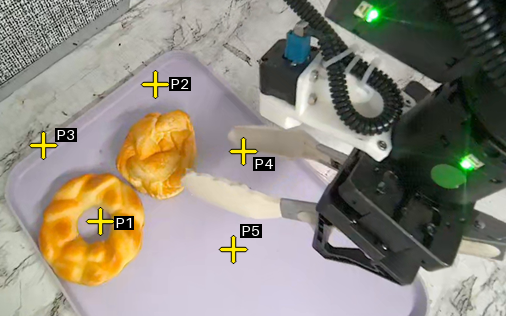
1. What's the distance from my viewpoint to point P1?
37.8 cm
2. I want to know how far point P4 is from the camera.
43.4 cm
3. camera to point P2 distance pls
44.9 cm
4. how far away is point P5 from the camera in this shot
39.3 cm
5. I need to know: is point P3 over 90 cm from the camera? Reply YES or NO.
NO
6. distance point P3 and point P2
14.7 cm
